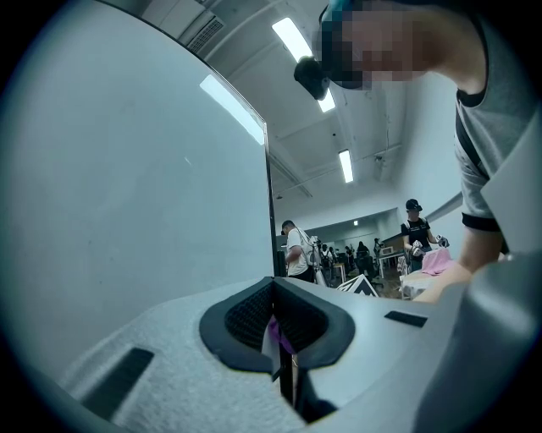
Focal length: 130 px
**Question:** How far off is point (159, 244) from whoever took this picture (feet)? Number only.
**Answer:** 0.4

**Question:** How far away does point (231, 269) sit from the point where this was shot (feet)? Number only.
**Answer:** 0.7

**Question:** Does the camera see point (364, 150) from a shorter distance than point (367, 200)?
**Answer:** yes

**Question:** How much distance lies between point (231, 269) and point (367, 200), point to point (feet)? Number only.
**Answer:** 15.0

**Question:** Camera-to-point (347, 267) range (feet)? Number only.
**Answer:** 13.5

